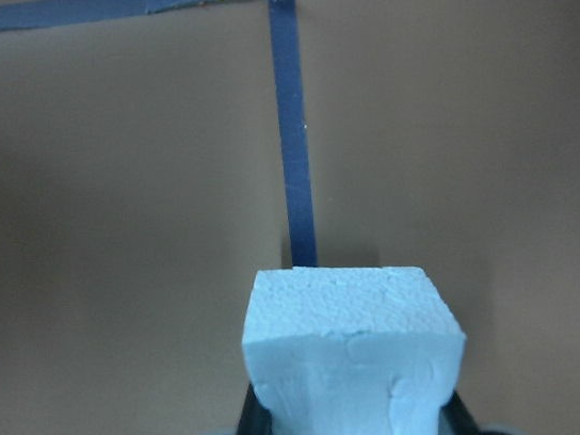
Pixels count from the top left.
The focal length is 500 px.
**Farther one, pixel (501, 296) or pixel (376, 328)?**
Pixel (501, 296).

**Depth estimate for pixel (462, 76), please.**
17.7 cm.

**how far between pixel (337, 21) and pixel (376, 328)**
11.3 cm.

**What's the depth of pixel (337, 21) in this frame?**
17.8 cm.

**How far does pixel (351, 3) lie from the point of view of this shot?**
17.7 cm.

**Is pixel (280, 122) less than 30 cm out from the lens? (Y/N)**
Y.

